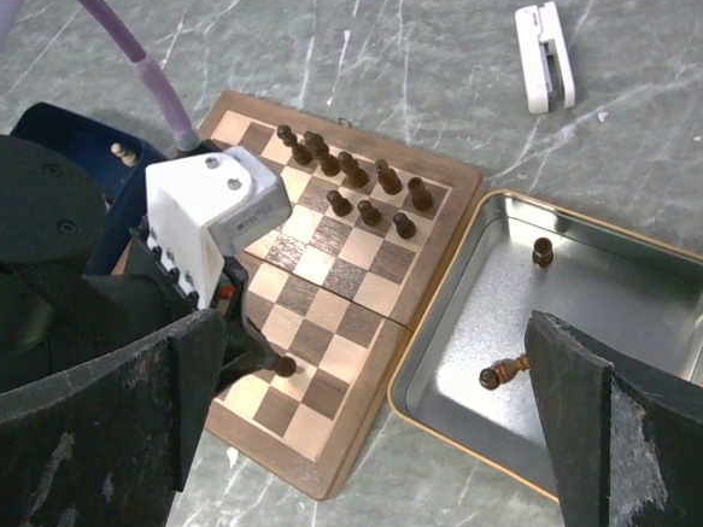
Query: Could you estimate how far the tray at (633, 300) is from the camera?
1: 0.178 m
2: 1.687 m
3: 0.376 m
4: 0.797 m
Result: 3
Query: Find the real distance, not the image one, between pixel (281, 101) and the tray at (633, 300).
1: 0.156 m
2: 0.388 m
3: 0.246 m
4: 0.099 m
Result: 2
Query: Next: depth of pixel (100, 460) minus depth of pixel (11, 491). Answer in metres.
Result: 0.021 m
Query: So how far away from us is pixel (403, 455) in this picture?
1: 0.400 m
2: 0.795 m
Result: 1
